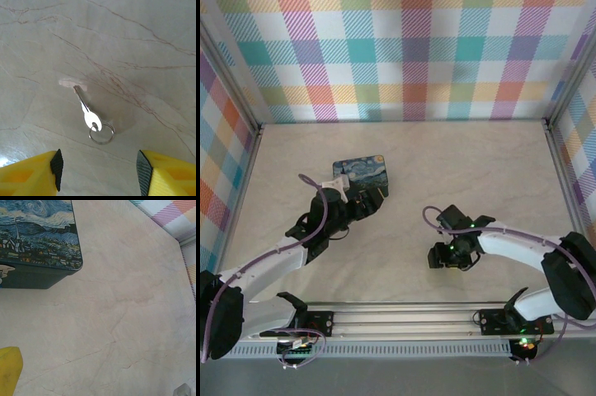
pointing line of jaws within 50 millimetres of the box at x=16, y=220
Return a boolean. false
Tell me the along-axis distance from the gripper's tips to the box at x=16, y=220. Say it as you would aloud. one hundred eight millimetres
